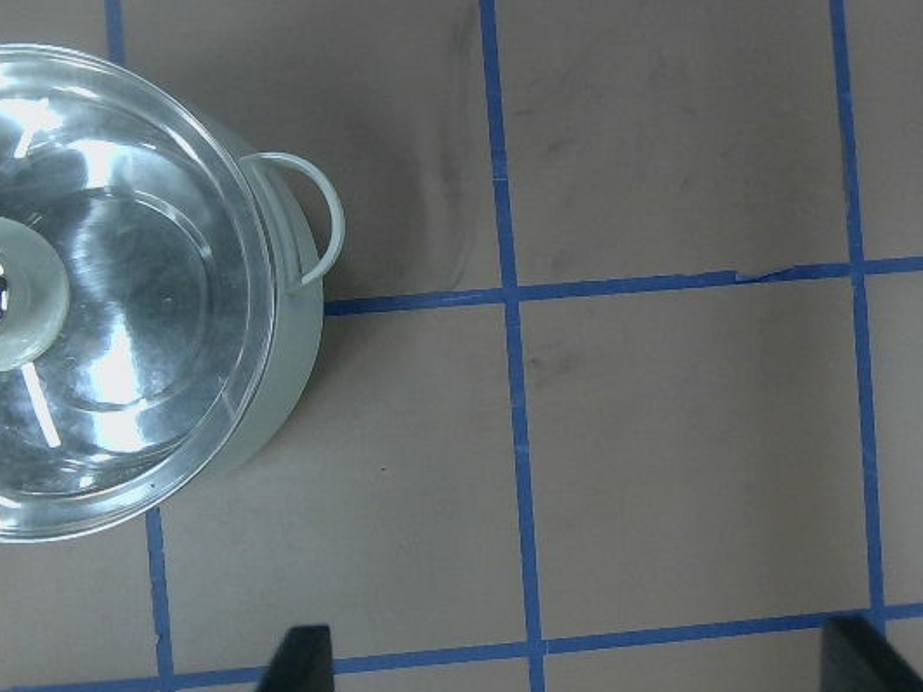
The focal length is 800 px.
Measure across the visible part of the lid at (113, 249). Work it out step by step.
Actual size ≈ 22.2 cm
Edges: (113, 65), (113, 522)
Size in pixels = 522 − 65 = 457 px
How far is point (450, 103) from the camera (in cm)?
52.7
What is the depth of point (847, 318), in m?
0.55
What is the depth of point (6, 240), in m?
0.35
